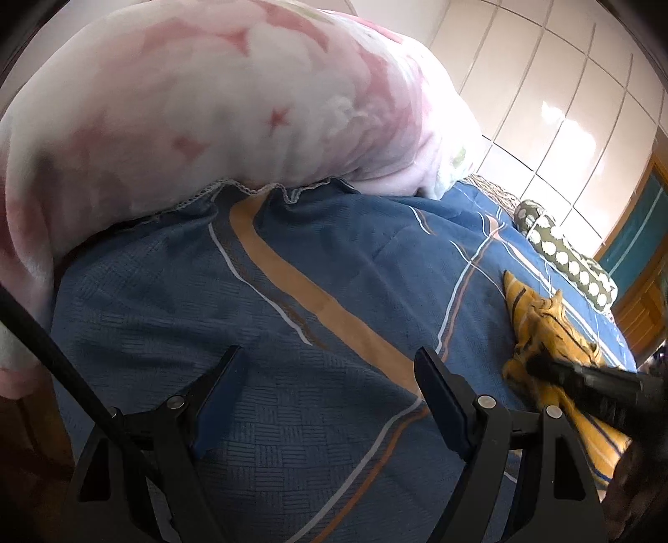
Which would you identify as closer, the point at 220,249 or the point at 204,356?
the point at 204,356

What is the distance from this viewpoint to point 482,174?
5.901ft

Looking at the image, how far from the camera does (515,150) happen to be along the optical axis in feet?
4.989

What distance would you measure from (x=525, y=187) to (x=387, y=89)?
223.6cm

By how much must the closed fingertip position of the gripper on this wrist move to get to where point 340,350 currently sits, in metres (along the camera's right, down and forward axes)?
(0.005, 0.009, 0.023)

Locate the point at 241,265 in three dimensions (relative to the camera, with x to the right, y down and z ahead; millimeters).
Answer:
(-60, -10, 162)

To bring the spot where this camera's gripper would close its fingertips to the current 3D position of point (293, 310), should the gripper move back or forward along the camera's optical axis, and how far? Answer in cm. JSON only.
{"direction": "forward", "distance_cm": 2.8}

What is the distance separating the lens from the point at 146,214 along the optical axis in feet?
0.379

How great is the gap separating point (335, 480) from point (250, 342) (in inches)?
3.09

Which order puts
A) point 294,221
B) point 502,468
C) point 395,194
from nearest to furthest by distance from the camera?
point 502,468 < point 294,221 < point 395,194

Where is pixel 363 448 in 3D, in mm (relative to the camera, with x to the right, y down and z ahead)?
(15, 84, 107)

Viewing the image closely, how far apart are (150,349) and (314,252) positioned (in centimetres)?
14.6

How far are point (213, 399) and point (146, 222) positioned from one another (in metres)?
0.111

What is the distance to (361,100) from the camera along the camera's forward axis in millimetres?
151

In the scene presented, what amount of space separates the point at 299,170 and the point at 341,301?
0.098 metres

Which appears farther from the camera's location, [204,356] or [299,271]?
[299,271]

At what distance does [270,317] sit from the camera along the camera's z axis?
0.469 ft

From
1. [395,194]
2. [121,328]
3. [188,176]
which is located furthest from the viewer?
[395,194]

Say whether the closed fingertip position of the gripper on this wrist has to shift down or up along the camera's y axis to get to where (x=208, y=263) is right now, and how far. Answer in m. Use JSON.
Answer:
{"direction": "up", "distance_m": 0.045}

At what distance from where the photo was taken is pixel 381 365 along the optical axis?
158 mm

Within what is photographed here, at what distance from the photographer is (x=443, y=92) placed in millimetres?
248

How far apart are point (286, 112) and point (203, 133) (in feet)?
0.151

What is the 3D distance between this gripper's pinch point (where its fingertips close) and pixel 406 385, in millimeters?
63

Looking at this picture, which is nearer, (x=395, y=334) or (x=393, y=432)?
(x=393, y=432)

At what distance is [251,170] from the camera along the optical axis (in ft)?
0.450

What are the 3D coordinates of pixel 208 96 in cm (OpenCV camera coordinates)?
(-5.4, -8.0, 8.1)

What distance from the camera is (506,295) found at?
0.901ft
